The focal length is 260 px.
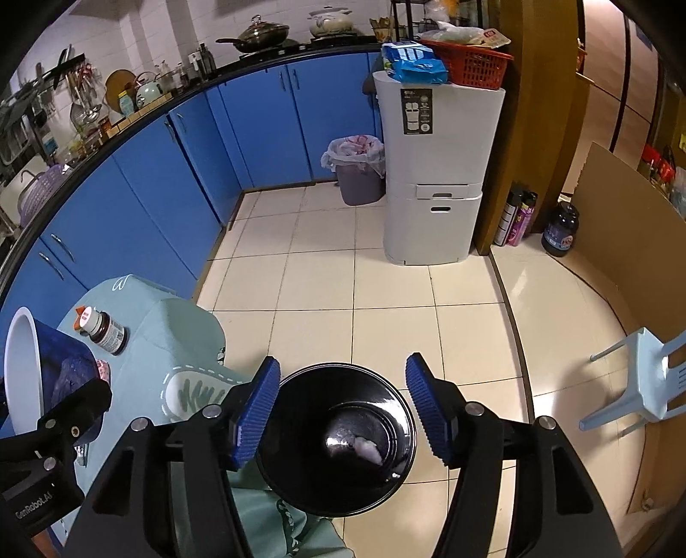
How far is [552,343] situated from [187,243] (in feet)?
4.978

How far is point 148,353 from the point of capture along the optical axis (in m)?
0.244

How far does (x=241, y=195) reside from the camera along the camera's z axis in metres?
1.468

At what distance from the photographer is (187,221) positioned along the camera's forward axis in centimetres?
99.0

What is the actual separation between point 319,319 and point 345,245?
1.229 feet

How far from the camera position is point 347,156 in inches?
42.45

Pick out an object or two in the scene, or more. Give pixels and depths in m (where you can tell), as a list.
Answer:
- white cabinet [437, 171]: 0.689 m
- crumpled white tissue [365, 447]
- black trash bin [296, 429]: 0.455 m
- lined waste bin [358, 170]: 1.121 m
- light blue plastic chair [643, 381]

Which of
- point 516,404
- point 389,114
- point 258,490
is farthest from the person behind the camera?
point 516,404

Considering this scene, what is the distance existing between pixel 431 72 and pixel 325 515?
826 millimetres

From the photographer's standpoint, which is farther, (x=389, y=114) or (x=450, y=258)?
(x=450, y=258)

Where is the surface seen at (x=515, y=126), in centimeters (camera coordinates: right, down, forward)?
(51.3, -49.0, 54.1)

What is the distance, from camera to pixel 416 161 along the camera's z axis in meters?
0.669

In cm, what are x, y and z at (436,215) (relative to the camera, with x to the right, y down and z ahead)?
(31.8, -25.7, 83.1)

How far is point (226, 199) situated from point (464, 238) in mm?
1216

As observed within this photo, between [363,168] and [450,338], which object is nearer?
[450,338]

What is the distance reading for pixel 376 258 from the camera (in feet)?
3.535

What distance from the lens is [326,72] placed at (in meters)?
0.899

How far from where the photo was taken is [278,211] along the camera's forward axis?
53.57 inches
